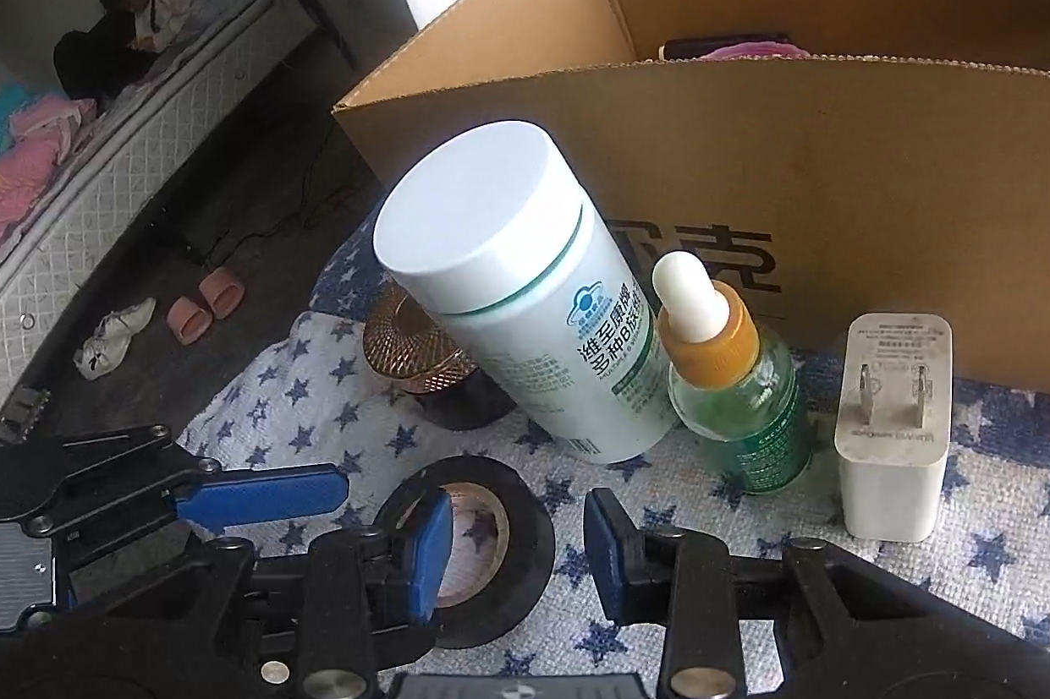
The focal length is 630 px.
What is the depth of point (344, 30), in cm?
206.4
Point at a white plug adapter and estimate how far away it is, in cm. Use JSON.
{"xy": [893, 426], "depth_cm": 11.9}
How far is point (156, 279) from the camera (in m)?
1.80
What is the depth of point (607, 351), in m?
0.16
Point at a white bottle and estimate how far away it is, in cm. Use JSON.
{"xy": [493, 235], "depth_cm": 13.0}
